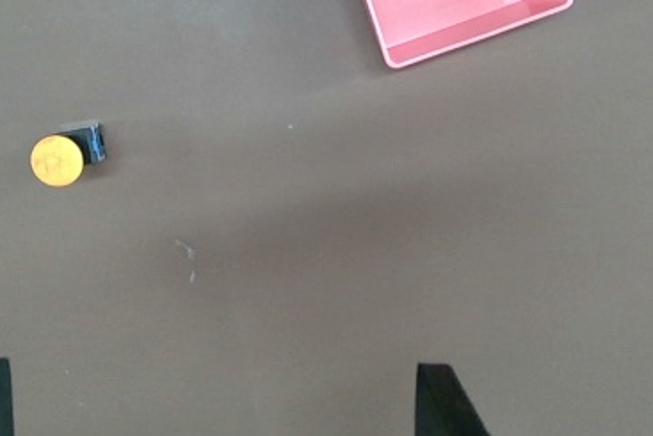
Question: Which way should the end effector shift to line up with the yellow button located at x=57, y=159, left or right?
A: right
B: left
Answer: B: left

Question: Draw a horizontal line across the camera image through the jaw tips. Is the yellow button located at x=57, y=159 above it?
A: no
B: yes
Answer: B: yes

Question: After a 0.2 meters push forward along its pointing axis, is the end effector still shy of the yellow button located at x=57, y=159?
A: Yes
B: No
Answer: A: Yes

